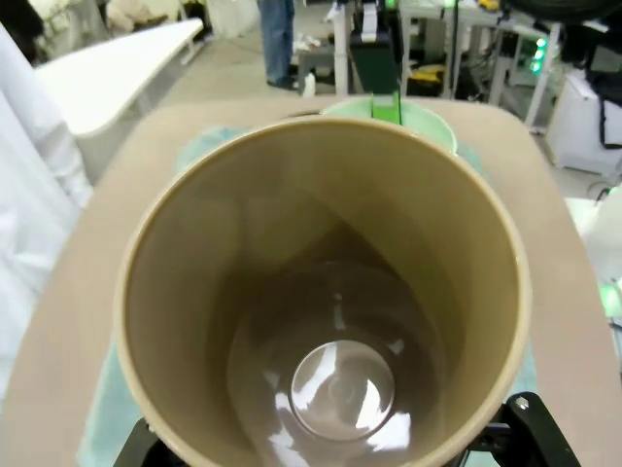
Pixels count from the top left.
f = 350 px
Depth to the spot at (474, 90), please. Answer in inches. Roughly 66.0 inches
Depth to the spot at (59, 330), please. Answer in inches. Roughly 10.9 inches
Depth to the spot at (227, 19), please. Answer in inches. Roughly 101.7 inches
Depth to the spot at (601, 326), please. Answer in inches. Roughly 10.1 inches
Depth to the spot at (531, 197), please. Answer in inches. Roughly 13.9 inches
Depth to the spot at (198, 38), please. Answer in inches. Roughly 109.0 inches
